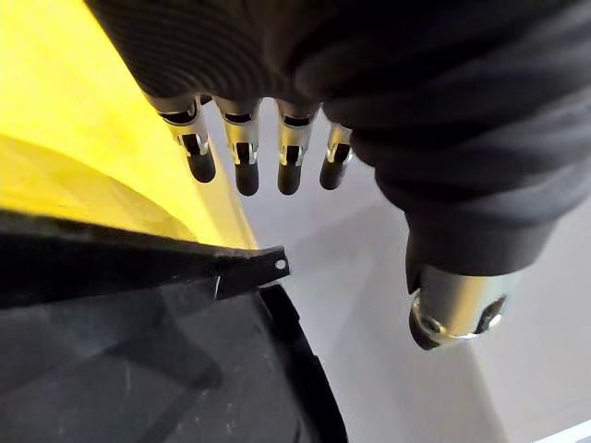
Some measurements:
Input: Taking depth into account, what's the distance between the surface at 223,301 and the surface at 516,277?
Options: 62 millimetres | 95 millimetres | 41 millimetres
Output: 95 millimetres
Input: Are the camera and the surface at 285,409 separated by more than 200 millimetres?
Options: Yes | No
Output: No
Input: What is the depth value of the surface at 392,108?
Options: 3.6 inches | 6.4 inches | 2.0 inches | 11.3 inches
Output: 2.0 inches
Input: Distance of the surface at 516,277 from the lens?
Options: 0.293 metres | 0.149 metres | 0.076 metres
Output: 0.076 metres
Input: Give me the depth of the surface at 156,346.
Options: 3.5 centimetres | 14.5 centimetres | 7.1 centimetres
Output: 7.1 centimetres
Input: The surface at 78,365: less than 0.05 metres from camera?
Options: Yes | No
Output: No
